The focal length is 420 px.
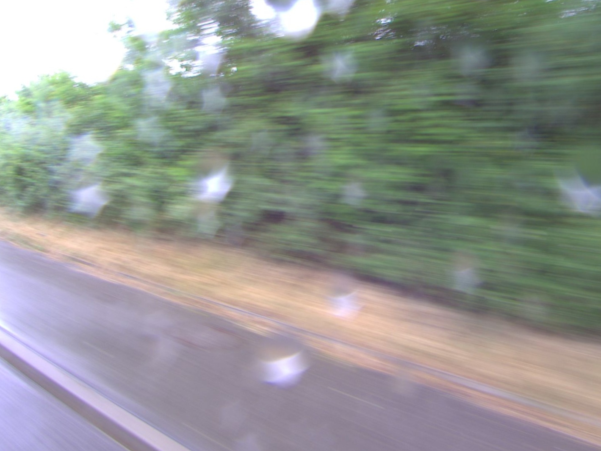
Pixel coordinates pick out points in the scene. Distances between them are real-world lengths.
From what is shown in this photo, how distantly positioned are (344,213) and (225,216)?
247cm

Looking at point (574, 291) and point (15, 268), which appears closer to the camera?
point (574, 291)

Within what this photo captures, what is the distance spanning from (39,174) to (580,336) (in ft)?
38.3

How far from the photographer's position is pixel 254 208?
6094 mm

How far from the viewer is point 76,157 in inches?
390

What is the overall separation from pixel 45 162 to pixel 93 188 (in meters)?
3.01

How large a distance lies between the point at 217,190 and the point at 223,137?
3.11 feet

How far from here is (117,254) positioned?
8.14 meters

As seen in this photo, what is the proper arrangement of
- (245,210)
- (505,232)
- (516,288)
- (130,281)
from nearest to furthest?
(516,288), (505,232), (245,210), (130,281)

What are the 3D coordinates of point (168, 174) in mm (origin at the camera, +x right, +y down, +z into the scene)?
(-2400, -898, 7924)

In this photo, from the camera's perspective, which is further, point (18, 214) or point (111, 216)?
point (18, 214)

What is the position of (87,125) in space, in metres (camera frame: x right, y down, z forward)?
(-5.08, -2.31, 10.55)

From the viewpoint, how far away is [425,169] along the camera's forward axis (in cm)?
514

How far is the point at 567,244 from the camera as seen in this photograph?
393 centimetres

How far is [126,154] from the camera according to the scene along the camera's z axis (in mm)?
9375

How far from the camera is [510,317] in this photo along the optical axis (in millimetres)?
4319

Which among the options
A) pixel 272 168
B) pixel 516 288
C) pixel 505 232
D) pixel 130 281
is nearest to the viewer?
pixel 516 288

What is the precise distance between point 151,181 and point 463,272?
6.02 metres

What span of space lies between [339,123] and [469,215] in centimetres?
210

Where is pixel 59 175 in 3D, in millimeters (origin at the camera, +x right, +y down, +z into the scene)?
(-5780, -1167, 10652)

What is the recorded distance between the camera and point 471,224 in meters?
4.50

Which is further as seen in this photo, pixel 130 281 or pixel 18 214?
pixel 18 214

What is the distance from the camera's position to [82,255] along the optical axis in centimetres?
851
